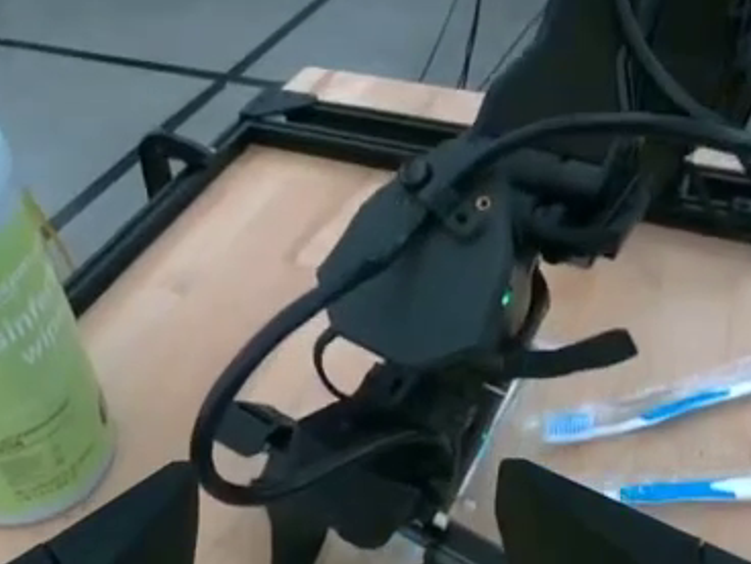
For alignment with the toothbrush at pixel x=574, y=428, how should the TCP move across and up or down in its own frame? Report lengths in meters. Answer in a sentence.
It's 0.167 metres to the right and 0.117 metres down in the gripper's frame.
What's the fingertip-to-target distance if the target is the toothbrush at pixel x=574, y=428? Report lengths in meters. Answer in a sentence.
That's about 0.337 metres.
